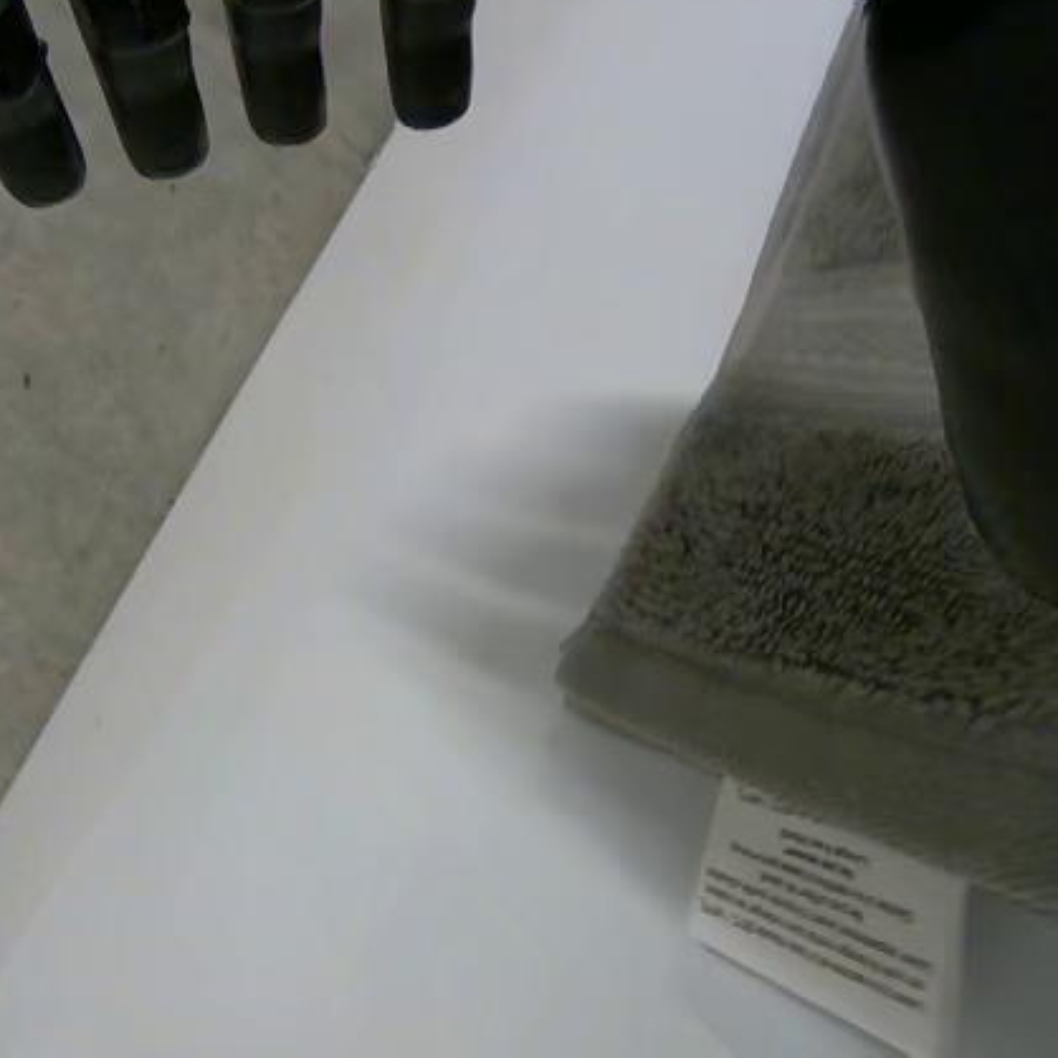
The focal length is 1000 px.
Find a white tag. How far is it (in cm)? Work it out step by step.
Position in the image: (831, 909)
Edge pixels: (799, 997), (869, 840)
Size in the image = √((869 - 799)² + (997 - 840)²) = 172 px
Actual size ≈ 2.5 cm
Distance = focal length × actual size / size in the image = 1000 × 2.5 / 172 = 14.5 cm
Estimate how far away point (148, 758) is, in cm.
39.0
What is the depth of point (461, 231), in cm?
42.6
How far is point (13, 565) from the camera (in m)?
0.526
